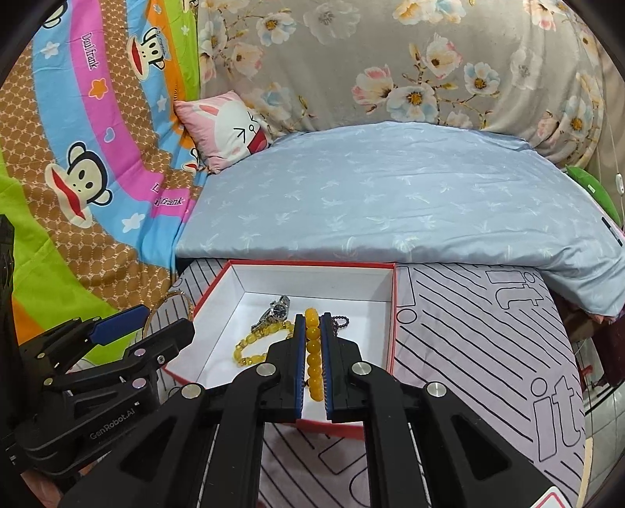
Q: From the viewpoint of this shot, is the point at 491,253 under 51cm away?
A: yes
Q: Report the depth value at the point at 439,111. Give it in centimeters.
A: About 77.2cm.
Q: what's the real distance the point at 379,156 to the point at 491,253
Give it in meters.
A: About 0.473m apart.
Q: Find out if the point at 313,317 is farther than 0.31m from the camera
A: no
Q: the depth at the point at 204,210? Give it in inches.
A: About 21.9in.
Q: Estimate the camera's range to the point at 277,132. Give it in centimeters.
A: The point at 277,132 sits about 101.8cm away.
